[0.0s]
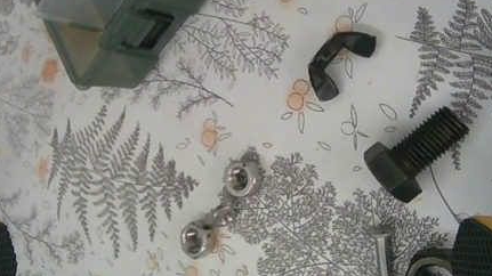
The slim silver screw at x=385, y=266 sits 13 centimetres from the gripper's fingertips.
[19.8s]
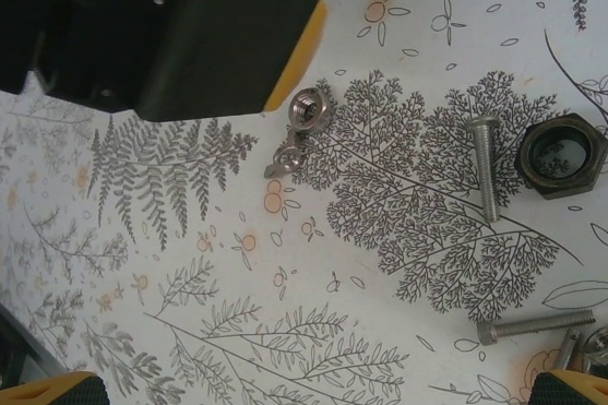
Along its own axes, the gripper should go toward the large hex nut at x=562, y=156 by 8 centimetres right and 3 centimetres up.
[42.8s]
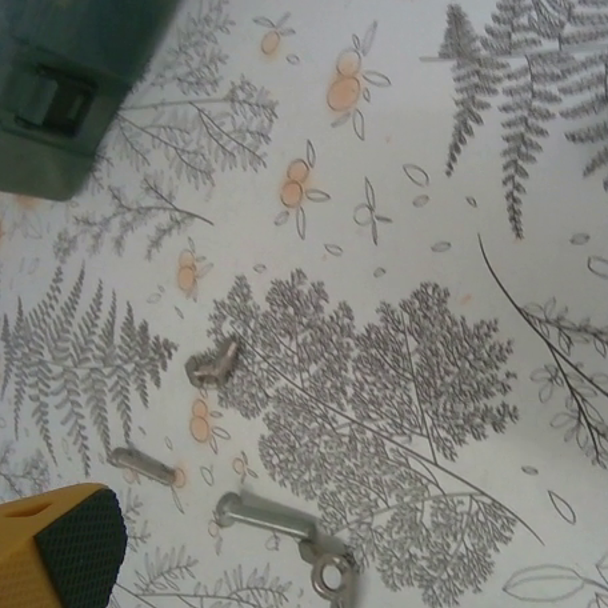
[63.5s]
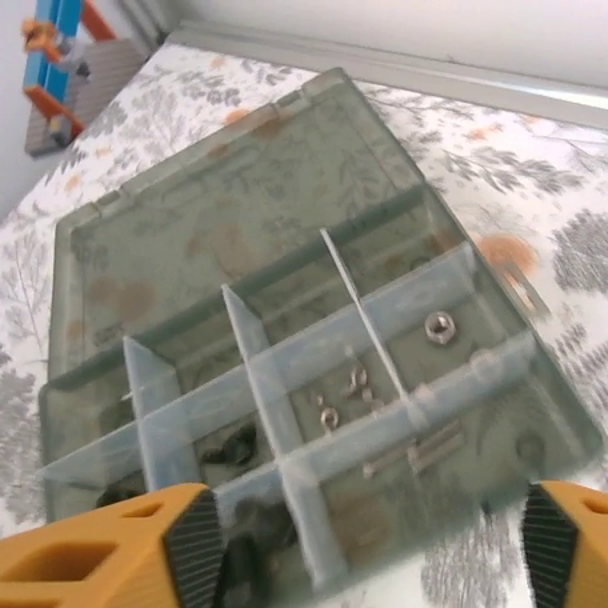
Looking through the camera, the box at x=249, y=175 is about 46 centimetres away.
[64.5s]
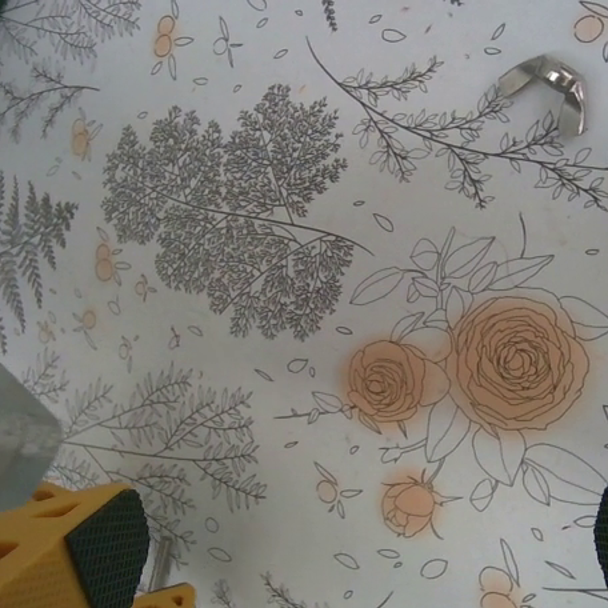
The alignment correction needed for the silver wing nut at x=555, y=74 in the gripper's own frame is 5 centimetres right and 7 centimetres up.
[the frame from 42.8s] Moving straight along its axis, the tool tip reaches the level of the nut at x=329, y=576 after 4 centimetres.
